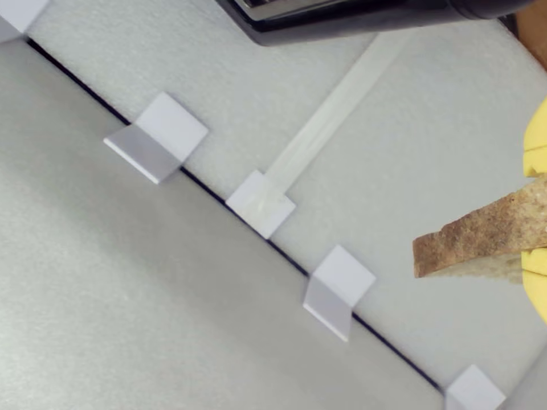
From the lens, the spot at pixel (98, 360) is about 35.5 centimetres away.
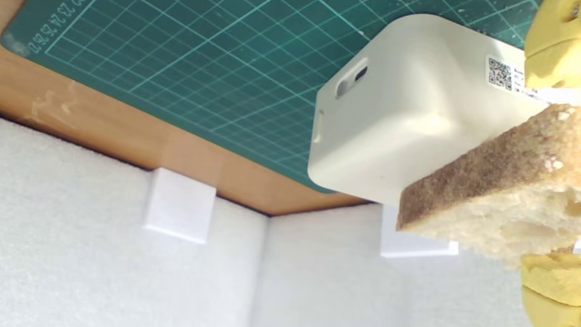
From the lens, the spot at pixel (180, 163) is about 46.8 centimetres away.
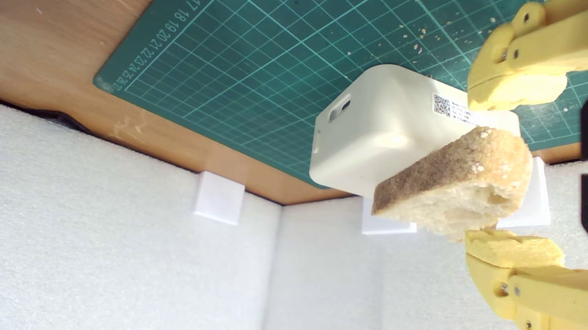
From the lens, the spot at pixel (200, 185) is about 49.3 centimetres away.
